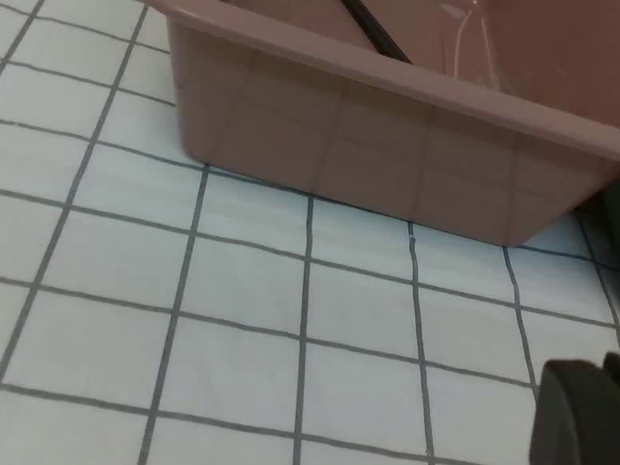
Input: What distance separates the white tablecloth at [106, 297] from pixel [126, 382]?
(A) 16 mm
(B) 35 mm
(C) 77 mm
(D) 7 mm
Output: (B)
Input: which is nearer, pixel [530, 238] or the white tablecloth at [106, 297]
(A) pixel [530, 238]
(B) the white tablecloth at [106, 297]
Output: (B)
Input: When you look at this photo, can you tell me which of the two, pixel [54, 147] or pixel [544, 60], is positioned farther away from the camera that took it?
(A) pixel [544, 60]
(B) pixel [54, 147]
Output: (A)
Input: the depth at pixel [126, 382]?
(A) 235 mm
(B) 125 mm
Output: (A)
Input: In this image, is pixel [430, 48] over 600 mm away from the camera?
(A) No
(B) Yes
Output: (A)
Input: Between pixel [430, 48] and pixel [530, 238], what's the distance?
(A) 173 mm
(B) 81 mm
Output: (A)
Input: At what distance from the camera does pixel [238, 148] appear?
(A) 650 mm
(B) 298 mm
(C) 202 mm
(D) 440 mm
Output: (B)
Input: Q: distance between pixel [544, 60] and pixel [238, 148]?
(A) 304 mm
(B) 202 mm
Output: (B)
